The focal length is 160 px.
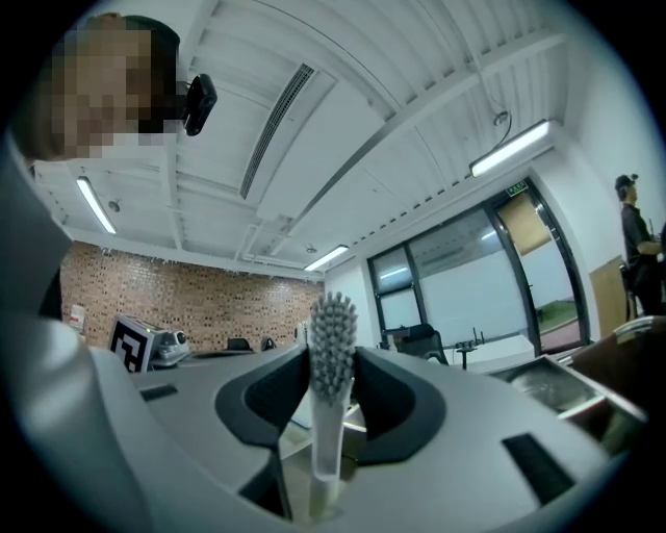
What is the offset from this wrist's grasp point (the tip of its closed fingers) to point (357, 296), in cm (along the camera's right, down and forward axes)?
(54.0, 62.1, 326.8)

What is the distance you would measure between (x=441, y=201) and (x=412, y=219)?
0.596 meters

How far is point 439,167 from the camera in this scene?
5.825ft

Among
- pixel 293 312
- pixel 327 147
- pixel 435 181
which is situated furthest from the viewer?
pixel 293 312

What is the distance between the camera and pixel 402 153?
1607 millimetres

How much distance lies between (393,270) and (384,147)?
2.407 meters

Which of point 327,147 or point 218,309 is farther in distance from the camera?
point 218,309

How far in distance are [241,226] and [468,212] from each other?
3.948 meters

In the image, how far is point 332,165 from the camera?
1.320 metres

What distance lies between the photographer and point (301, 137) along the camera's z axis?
1.038m

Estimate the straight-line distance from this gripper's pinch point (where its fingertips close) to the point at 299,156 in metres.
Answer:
1.503

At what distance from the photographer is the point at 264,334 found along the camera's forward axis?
2.959 meters

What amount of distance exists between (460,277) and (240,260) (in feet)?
13.911

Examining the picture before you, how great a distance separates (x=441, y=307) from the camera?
2.387 metres

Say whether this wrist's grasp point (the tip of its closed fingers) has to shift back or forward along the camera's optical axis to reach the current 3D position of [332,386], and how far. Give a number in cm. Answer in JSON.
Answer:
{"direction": "back", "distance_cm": 2.1}

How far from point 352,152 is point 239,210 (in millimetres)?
1807

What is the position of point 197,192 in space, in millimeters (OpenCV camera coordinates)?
(-1814, -980, 1603)

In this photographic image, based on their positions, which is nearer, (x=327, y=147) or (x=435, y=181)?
(x=327, y=147)

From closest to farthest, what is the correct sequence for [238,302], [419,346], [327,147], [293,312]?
[327,147], [419,346], [238,302], [293,312]

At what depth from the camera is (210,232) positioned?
2361 mm

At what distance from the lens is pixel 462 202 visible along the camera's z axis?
2149 mm

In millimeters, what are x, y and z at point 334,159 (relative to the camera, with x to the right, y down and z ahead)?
(14, -959, 1274)

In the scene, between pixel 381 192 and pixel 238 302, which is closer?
pixel 381 192

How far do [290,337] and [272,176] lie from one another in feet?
10.309

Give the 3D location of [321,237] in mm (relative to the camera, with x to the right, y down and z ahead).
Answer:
(-243, -556, 3146)

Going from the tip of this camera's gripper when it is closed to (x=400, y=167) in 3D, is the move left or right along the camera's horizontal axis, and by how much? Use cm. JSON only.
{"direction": "right", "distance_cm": 89.5}

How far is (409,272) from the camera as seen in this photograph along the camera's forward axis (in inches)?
115.88
